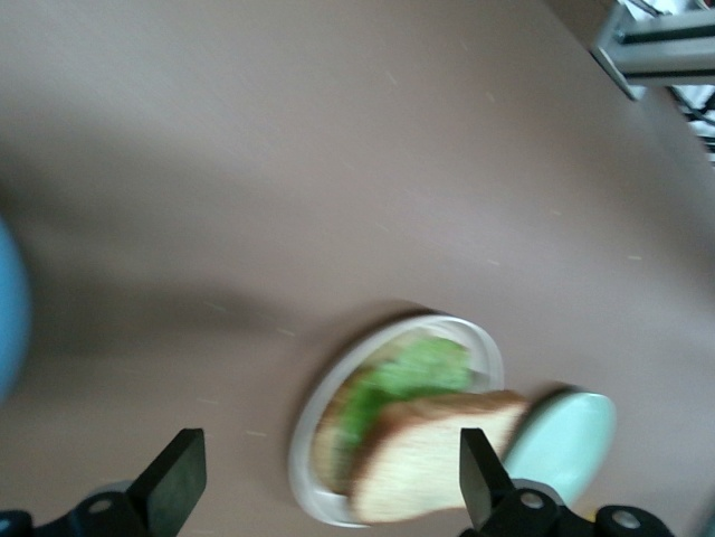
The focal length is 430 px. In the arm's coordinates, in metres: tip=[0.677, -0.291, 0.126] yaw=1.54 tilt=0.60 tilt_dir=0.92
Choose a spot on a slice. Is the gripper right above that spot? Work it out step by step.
Slice: pixel (406, 464)
Where the gripper would land: (238, 297)
Error right in the image ≈ 0.081 m
Error up in the image ≈ -0.121 m
Image right, in the arm's axes = (cos(yaw), sin(yaw)) = (cos(1.54), sin(1.54)) = (0.031, 1.000)
Image up, in the arm's axes = (-sin(yaw), cos(yaw)) = (-1.000, 0.031)
Move = error right × image right + error up × image up = 0.081 × (0.031, 1.000) + (-0.121) × (-1.000, 0.031) = (0.124, 0.077) m
New position = tip + move = (0.677, -0.291) + (0.124, 0.077) = (0.801, -0.214) m
Distance to move = √(0.124² + 0.077²) = 0.146 m
Lined up (within 0.02 m)? 0.146 ≥ 0.02, so no
